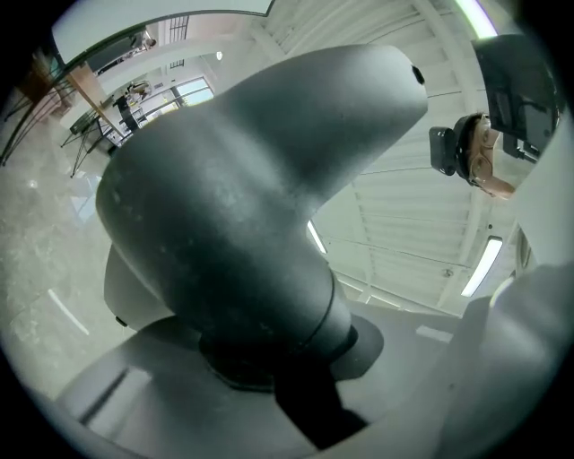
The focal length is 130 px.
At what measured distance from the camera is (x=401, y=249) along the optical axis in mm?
1829

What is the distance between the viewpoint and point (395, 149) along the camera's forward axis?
113.2cm

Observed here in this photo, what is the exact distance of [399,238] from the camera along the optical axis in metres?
1.756

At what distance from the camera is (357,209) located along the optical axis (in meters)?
2.140

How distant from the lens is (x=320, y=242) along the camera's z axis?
129.54 inches

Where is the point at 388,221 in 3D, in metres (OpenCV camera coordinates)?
(1.559, -0.106, 1.782)

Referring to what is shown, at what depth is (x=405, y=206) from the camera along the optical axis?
1432mm

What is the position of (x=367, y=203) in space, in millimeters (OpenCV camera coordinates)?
(1265, -405, 1927)

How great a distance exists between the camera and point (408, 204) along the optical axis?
1.383 meters

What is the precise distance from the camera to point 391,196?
1.532m

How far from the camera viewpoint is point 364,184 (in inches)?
69.88
